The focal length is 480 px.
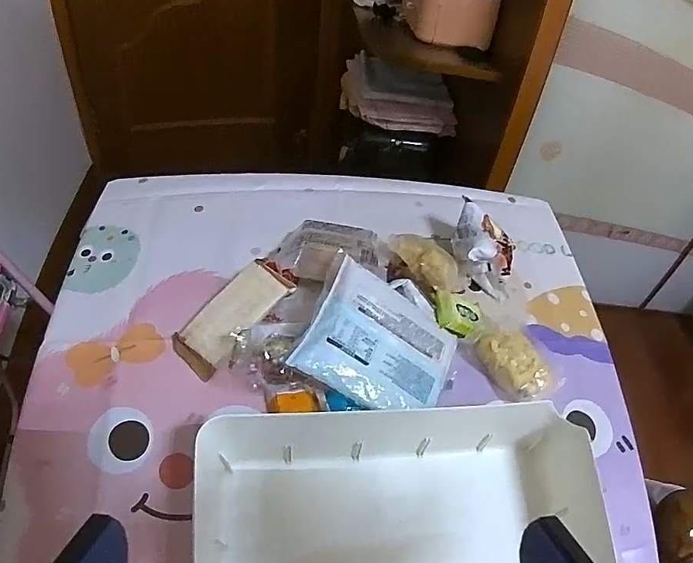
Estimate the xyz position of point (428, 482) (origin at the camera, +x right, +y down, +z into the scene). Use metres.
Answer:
(0.074, 0.173, 0.385)

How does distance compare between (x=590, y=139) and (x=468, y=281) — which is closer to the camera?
(x=468, y=281)

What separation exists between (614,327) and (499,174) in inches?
30.83

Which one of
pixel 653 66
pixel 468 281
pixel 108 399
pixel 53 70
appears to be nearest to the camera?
pixel 108 399

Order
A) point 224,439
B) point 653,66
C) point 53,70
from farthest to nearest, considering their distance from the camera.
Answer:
point 53,70, point 653,66, point 224,439

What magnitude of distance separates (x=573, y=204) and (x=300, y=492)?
108.4 cm

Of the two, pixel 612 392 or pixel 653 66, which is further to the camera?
pixel 653 66

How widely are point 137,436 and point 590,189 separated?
3.819 feet

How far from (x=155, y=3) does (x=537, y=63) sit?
3.640 ft

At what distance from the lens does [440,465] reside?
39.7 centimetres

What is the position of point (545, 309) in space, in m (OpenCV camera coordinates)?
(0.239, 0.025, 0.540)

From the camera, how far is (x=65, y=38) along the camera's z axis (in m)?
1.22

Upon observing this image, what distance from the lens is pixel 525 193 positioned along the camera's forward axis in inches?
44.41

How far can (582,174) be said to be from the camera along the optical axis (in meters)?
1.07

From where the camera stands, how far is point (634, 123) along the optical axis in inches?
37.15

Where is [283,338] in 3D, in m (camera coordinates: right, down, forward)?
(-0.056, 0.050, 0.424)

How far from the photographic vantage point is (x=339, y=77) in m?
1.47

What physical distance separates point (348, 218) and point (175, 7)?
115.2 centimetres

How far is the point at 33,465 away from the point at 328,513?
286 mm

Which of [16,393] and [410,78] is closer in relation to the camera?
[16,393]

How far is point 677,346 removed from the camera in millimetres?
1452

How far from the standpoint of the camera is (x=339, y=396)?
0.41 meters

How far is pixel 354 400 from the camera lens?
1.309ft
